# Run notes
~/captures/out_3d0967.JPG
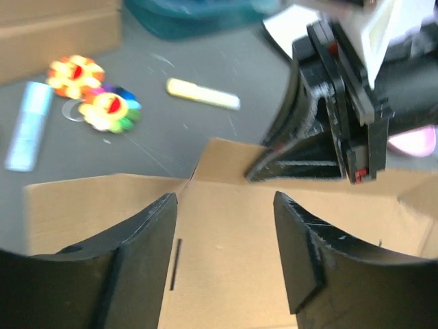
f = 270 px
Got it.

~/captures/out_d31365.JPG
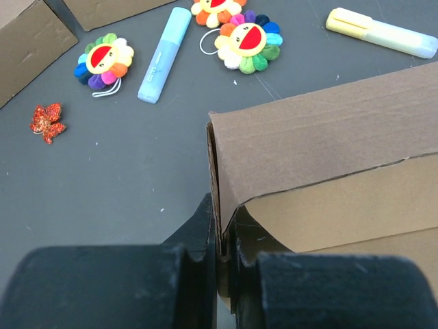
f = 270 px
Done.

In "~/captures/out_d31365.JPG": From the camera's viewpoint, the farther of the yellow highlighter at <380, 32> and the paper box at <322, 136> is the yellow highlighter.
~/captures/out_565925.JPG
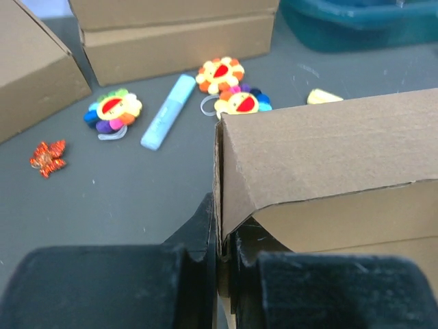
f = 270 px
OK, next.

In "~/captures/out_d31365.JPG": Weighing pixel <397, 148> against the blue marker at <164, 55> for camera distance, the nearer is pixel <397, 148>.
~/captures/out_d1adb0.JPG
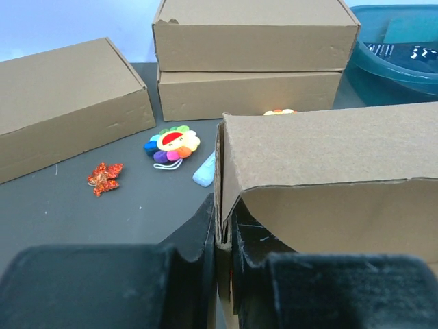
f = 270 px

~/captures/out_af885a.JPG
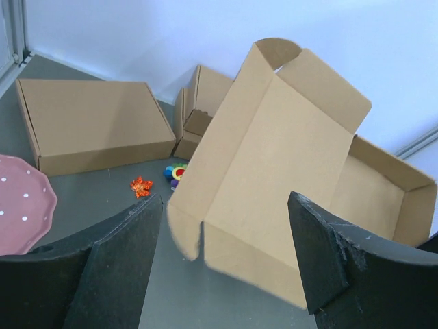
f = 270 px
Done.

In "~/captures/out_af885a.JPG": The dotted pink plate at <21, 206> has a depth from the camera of 42.5 centimetres.
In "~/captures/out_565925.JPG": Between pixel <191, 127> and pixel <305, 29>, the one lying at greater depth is pixel <305, 29>.
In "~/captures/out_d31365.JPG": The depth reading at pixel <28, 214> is 28.3 centimetres.
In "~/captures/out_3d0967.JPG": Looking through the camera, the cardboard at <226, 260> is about 27.7 centimetres away.
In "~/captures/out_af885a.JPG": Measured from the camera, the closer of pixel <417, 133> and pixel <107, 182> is pixel <107, 182>.
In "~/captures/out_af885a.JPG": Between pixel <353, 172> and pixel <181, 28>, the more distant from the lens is pixel <181, 28>.
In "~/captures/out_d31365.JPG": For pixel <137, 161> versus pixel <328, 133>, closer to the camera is pixel <328, 133>.
